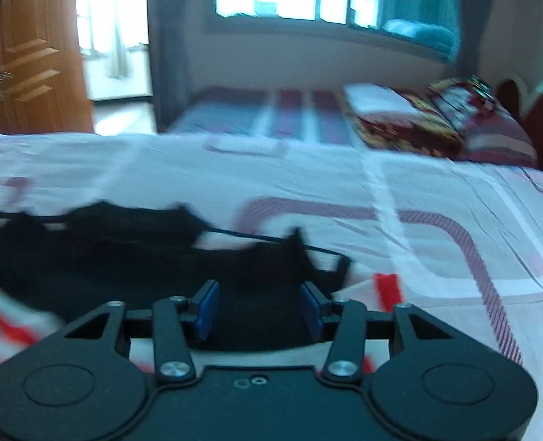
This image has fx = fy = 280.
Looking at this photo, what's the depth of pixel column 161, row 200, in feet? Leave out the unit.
0.9
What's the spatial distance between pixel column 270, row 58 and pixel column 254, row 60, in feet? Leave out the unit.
0.3
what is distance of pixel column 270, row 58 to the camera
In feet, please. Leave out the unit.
5.0
